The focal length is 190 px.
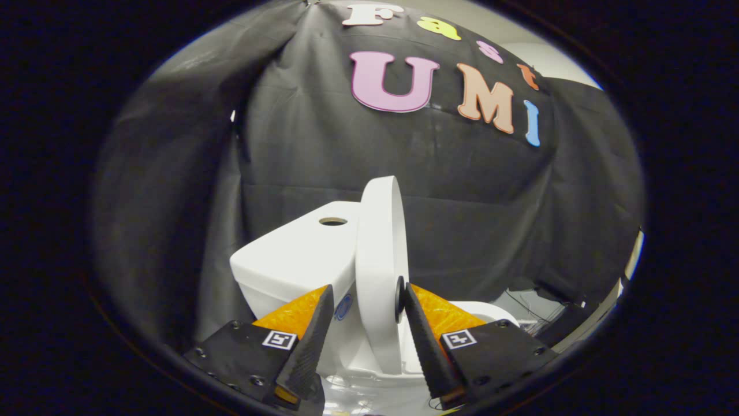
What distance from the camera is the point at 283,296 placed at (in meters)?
0.137

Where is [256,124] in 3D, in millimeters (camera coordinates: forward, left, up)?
(413, 347, 307)

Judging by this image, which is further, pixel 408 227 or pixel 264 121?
pixel 408 227

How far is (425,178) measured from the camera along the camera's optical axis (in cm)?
60.6

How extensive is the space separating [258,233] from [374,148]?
18.87 inches

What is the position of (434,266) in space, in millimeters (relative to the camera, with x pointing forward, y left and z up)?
(718, -246, -238)

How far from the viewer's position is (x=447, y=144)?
57.1 centimetres

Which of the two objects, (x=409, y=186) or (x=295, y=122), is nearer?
(x=295, y=122)

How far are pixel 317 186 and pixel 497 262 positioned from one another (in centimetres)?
92.6

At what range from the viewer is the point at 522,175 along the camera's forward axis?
678 millimetres

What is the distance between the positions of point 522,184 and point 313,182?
0.922 m

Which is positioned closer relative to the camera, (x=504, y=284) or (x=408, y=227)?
(x=408, y=227)

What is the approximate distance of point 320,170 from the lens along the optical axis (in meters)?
0.531

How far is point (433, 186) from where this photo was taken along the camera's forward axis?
62.0 cm

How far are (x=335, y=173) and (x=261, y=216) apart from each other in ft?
0.912

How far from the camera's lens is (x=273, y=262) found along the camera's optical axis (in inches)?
6.09

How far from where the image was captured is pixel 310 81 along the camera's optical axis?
422 millimetres

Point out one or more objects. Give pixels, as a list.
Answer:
- white tank (300,260)
- glossy white plastic toilet lid (378,271)
